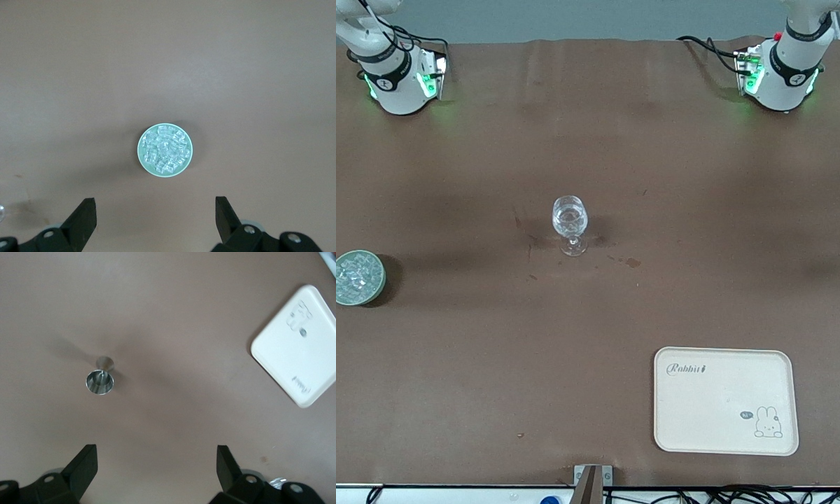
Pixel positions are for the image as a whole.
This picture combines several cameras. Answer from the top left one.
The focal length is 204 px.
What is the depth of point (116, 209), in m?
0.565
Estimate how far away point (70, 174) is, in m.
0.551
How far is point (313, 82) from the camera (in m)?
0.530
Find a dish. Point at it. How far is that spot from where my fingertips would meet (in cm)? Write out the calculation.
Where the fingertips would meet: pixel (155, 200), depth ≈ 16.4 cm
Dish: pixel (143, 157), depth ≈ 50.4 cm
Ahead = object depth - fingertip depth = 50.4 - 16.4 = 34.0 cm
Right of the fingertips ≈ -5.4 cm
Down from the fingertips ≈ 1.7 cm
Straight-line distance = √(ahead² + right² + down²) = √(34.0² + (-5.4)² + 1.7²) = 34.5 cm
